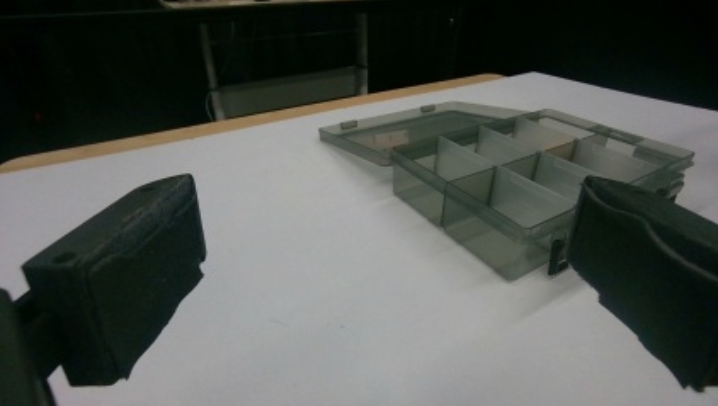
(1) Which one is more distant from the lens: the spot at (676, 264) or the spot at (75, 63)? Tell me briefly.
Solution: The spot at (75, 63), I'd say.
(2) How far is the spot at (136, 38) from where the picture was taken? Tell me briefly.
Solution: It's 125.7 centimetres away.
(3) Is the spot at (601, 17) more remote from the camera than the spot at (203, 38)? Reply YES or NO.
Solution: NO.
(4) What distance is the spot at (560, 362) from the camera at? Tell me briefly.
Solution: The camera is 17.6 centimetres from the spot at (560, 362).
